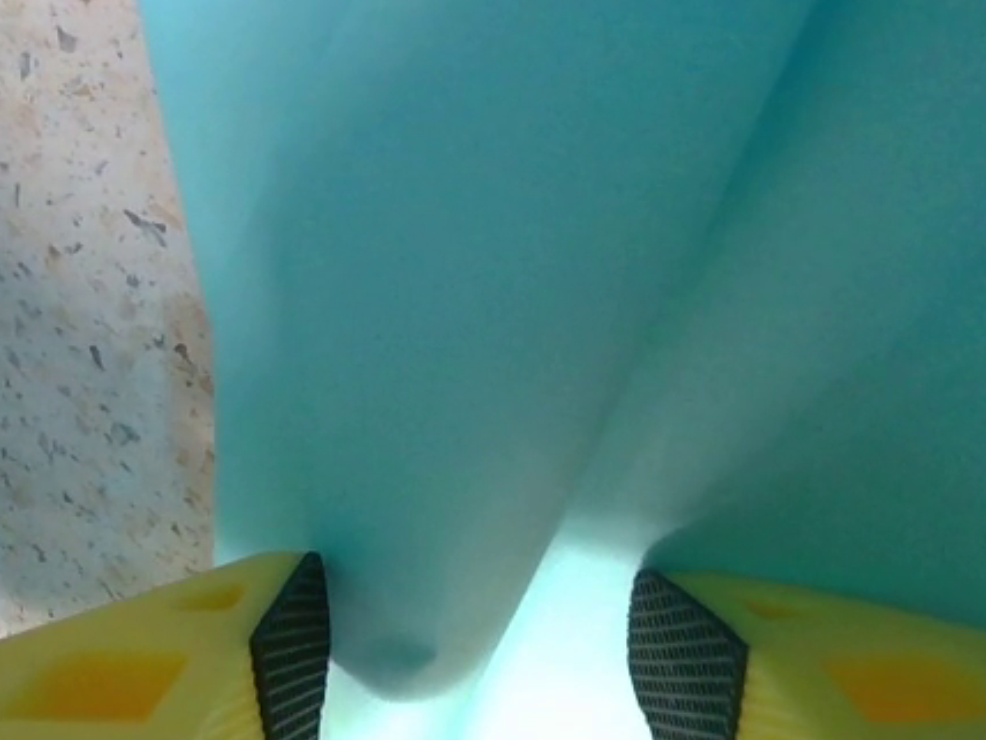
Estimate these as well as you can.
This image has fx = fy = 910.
1. Quick one: gripper-relative move to the paper at pixel 620,114, all three components? Round it.
1 cm right, 5 cm up and 0 cm forward to reach the paper at pixel 620,114.
